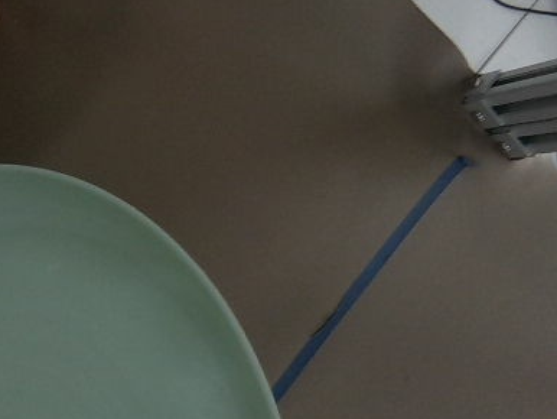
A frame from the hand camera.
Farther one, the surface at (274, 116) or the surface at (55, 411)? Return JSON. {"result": "surface at (274, 116)"}
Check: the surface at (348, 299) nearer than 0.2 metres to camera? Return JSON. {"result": false}
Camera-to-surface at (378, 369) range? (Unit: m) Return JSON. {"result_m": 0.505}
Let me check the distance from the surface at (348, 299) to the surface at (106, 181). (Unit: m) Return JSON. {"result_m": 0.195}
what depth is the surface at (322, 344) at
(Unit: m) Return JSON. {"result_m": 0.485}
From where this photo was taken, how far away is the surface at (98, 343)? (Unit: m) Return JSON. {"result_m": 0.203}
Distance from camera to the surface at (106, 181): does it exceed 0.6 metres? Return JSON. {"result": false}
